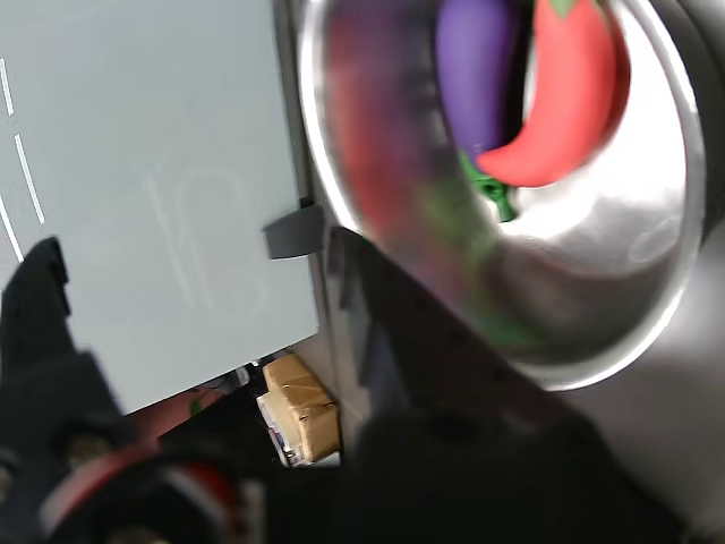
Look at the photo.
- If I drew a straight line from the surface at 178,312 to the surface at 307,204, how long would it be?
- ~7.0 inches
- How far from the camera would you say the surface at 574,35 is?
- About 6.8 inches.
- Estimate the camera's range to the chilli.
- It's 7.8 inches away.
